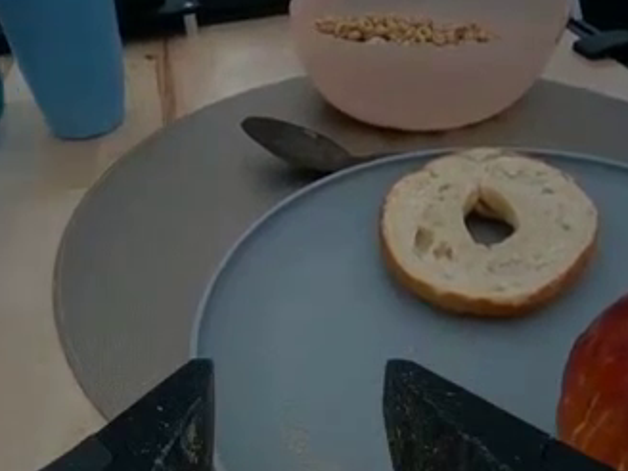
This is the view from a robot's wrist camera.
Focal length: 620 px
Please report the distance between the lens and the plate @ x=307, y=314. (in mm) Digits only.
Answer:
271
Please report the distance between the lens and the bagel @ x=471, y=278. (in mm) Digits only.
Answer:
264
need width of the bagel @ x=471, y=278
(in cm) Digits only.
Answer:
9.4
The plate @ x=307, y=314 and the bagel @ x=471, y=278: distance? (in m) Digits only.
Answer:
0.072
